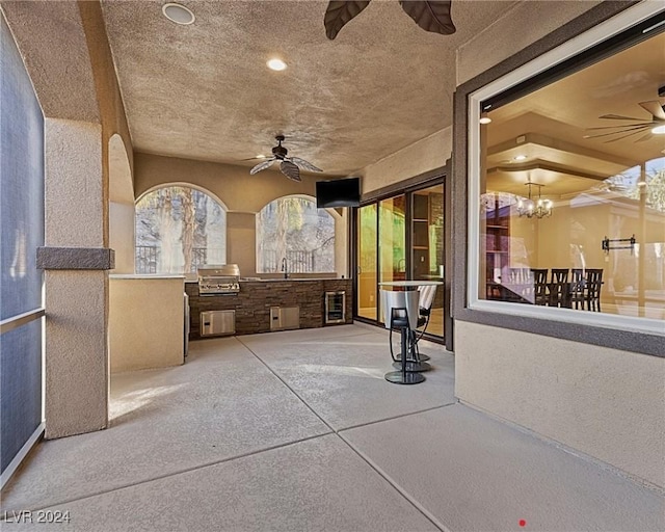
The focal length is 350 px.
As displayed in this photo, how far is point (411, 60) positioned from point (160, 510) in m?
3.71

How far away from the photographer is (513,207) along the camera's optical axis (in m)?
5.04

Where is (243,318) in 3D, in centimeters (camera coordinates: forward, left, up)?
(593, 150, -89)

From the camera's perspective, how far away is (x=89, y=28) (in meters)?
2.21

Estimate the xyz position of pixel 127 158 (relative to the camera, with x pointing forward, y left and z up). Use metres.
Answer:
(4.33, 2.53, 1.33)

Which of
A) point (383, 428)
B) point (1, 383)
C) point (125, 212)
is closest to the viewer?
point (1, 383)

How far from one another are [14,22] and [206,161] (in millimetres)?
4355

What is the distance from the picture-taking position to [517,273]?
3953 mm

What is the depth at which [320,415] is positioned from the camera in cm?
272

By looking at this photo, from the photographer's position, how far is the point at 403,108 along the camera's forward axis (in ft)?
13.7

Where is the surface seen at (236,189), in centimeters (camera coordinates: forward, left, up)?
(650, 178, 142)

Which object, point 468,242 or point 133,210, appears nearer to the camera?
point 468,242

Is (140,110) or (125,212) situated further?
(125,212)

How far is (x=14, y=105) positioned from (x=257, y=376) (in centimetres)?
288

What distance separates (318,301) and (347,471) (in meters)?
4.72

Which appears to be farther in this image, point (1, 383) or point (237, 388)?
point (237, 388)

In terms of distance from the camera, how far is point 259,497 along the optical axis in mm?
1754

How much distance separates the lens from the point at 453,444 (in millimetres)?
2273

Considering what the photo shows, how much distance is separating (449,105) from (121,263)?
17.2 ft

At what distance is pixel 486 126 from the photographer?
300 centimetres

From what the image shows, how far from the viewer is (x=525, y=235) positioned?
541 centimetres

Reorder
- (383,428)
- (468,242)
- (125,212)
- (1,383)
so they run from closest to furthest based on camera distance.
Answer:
(1,383)
(383,428)
(468,242)
(125,212)

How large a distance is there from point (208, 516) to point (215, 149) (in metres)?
5.14
